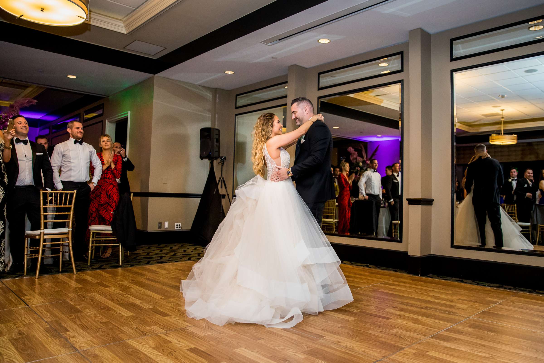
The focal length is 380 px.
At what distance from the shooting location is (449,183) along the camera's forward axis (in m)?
4.72

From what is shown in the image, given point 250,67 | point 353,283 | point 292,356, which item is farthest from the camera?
point 250,67

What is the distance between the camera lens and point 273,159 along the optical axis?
3162mm

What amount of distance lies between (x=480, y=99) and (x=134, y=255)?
511 centimetres

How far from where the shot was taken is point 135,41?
5973 mm

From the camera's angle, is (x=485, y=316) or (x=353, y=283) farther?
(x=353, y=283)

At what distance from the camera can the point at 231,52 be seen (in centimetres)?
582

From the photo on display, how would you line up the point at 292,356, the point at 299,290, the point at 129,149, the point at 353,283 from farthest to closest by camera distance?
the point at 129,149 → the point at 353,283 → the point at 299,290 → the point at 292,356

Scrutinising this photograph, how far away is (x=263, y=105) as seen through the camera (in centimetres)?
720

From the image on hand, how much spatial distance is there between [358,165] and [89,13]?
4.39 meters

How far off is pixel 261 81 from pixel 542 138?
4722 mm

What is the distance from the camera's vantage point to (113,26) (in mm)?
5582

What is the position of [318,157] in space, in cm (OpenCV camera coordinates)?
(38, -20, 311)

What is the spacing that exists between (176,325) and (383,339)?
1371 mm

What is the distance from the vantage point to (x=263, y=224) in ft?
9.61

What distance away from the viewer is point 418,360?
2088 millimetres

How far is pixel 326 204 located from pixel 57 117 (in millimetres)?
9181

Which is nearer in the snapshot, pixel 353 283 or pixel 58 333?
pixel 58 333

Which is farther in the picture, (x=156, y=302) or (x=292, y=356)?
(x=156, y=302)

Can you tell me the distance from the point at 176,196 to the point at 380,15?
15.9ft

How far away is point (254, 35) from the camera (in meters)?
5.17

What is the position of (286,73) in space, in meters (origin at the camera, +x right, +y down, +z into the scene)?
(0.26, -1.92, 6.75)

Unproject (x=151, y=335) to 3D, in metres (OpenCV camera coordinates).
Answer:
(-0.76, 0.96, 2.38)
